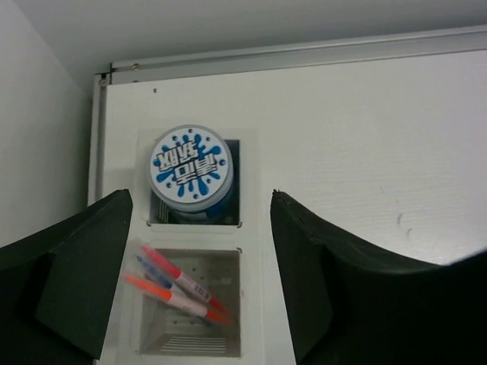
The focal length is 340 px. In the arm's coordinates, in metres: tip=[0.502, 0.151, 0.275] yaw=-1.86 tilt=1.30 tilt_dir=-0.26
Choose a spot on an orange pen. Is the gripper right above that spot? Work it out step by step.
Orange pen: pixel (151, 289)
Where the gripper would land: (219, 248)
Error right in the picture ≈ -0.054 m
Error up in the picture ≈ -0.028 m
Picture right, in the arm's axes = (cos(yaw), sin(yaw)) = (cos(-1.86), sin(-1.86)) = (-0.285, -0.958)
Picture up, in the arm's axes = (-sin(yaw), cos(yaw)) = (0.958, -0.285)
Move = error right × picture right + error up × picture up = -0.054 × (-0.285, -0.958) + (-0.028) × (0.958, -0.285) = (-0.011, 0.060) m
Target = tip + move = (0.502, 0.151) + (-0.011, 0.060) = (0.491, 0.211) m
Distance to move = √((-0.011)² + 0.060²) = 0.061 m
Lined up (within 0.02 m)? 0.061 ≥ 0.02, so no
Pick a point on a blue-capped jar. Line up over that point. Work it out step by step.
Blue-capped jar: pixel (191, 159)
Where the gripper would land: (219, 248)
Error right in the picture ≈ -0.017 m
Error up in the picture ≈ 0.058 m
Picture right, in the arm's axes = (cos(yaw), sin(yaw)) = (cos(-1.86), sin(-1.86)) = (-0.285, -0.958)
Picture up, in the arm's axes = (-sin(yaw), cos(yaw)) = (0.958, -0.285)
Move = error right × picture right + error up × picture up = -0.017 × (-0.285, -0.958) + 0.058 × (0.958, -0.285) = (0.060, 0.000) m
Target = tip + move = (0.502, 0.151) + (0.060, 0.000) = (0.562, 0.151) m
Distance to move = √(0.060² + 0.000²) = 0.060 m
Already lined up (within 0.02 m)? 0.060 ≥ 0.02, so no
